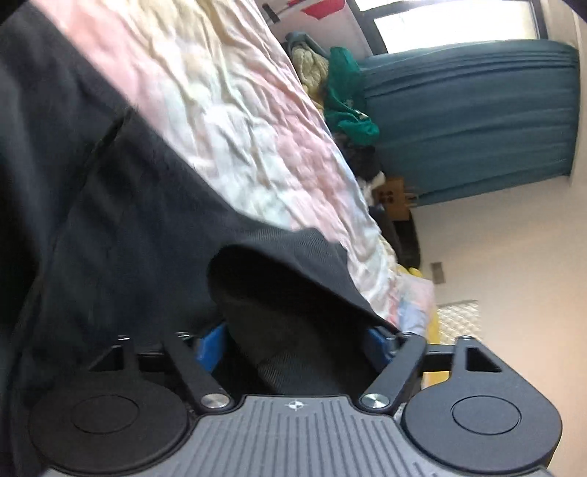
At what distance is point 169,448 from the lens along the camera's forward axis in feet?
0.14

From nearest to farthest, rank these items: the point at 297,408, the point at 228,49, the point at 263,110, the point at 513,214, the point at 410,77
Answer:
the point at 297,408
the point at 228,49
the point at 263,110
the point at 410,77
the point at 513,214

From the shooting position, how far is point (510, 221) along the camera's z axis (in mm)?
1595

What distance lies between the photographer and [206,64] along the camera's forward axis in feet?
0.81

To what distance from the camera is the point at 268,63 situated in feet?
1.20

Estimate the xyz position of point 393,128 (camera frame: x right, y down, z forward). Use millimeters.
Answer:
(649, -835, 1591)

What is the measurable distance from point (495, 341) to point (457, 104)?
1501 mm

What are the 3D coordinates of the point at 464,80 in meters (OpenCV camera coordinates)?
(1.051, -1.083, 1.204)

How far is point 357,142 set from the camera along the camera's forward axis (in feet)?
4.25

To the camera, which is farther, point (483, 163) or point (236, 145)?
point (483, 163)

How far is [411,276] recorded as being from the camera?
133.4 cm

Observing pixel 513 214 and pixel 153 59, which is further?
pixel 513 214

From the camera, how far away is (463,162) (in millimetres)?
1707

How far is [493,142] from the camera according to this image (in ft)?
4.93

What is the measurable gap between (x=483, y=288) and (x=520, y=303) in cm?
28.9

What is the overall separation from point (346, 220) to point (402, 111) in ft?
4.40

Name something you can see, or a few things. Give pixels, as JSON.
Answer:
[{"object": "dark navy garment", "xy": [121, 206]}]

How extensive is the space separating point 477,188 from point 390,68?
4.086 ft
